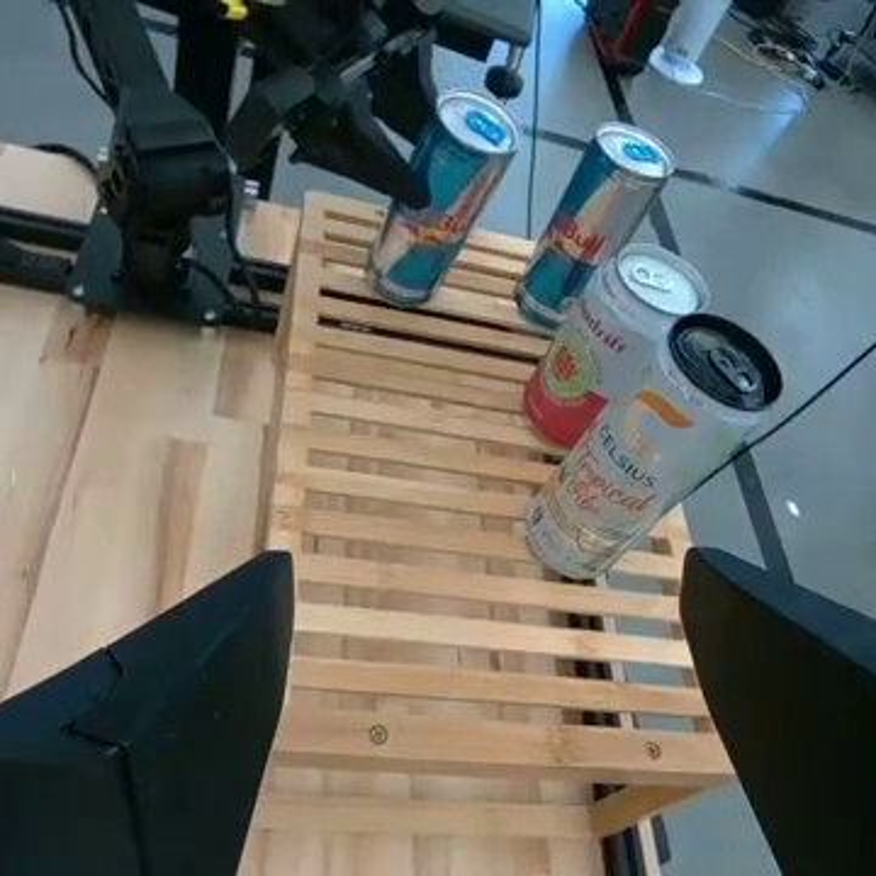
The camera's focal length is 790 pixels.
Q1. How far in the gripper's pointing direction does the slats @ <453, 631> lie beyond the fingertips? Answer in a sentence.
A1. Depth-wise, along the approach, the slats @ <453, 631> lies in front of the fingers by 245 mm.

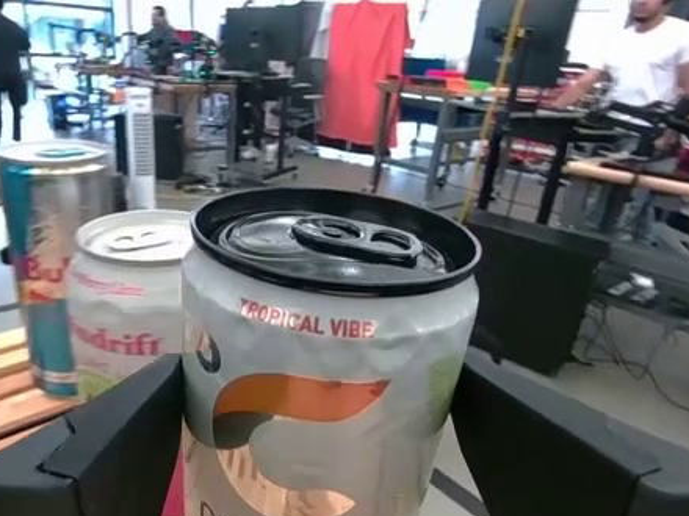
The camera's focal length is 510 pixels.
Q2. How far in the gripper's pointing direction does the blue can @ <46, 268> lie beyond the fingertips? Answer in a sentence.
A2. Depth-wise, along the approach, the blue can @ <46, 268> lies in front of the fingers by 144 mm.

